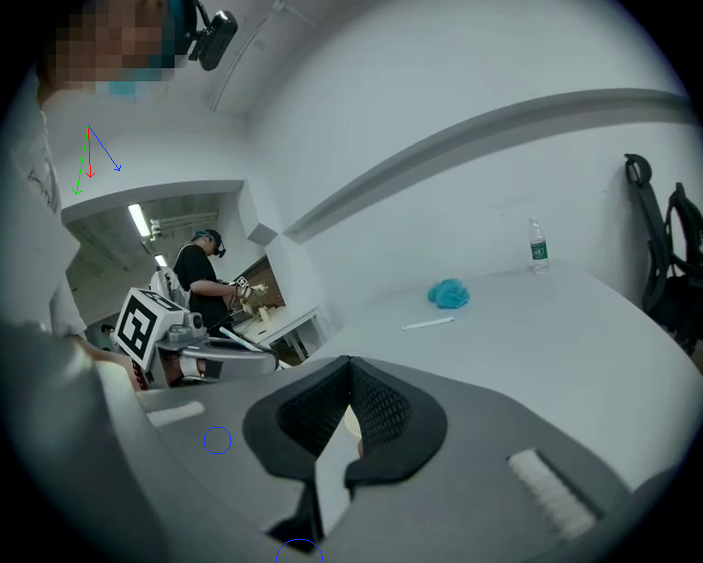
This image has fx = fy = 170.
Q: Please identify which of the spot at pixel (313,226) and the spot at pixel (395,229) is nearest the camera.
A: spot at pixel (395,229)
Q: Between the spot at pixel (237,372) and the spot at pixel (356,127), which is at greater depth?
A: spot at pixel (356,127)
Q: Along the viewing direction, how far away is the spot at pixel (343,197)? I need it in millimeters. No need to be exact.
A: 1112
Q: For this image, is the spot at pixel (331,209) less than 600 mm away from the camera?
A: No.
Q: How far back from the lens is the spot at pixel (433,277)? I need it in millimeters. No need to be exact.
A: 936
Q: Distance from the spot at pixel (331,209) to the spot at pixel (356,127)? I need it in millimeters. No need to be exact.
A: 600
